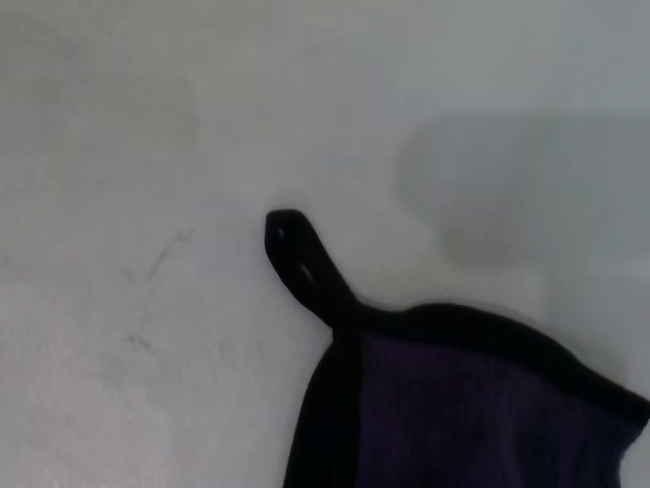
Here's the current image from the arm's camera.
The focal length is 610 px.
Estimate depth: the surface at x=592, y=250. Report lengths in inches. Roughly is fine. 8
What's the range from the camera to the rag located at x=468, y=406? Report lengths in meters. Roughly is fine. 0.20
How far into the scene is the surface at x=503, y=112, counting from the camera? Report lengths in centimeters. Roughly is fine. 22
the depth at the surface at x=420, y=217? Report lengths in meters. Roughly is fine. 0.21
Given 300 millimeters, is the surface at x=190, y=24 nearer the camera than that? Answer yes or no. Yes.
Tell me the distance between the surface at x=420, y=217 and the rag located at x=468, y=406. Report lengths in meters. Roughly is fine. 0.06
